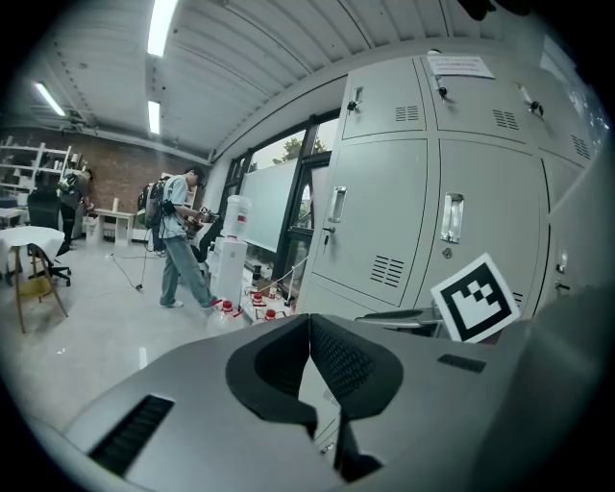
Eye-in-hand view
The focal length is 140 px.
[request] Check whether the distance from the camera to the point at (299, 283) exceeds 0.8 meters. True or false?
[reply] true
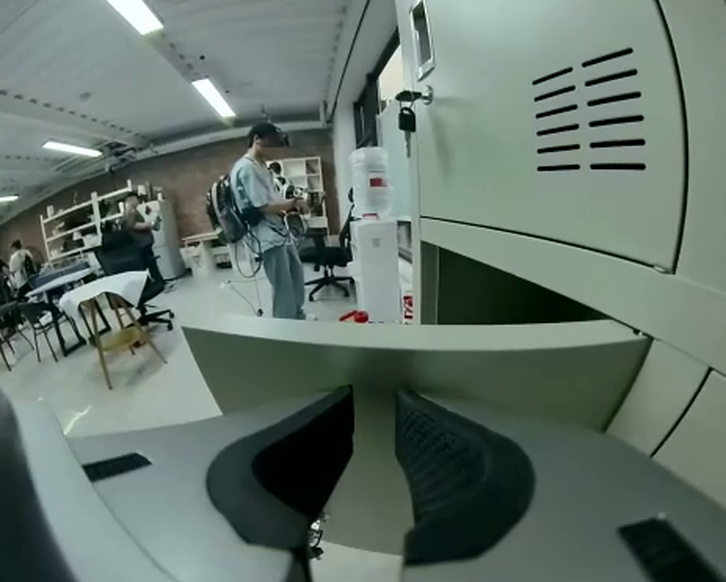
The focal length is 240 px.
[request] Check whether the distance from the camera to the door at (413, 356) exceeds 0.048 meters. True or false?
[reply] true
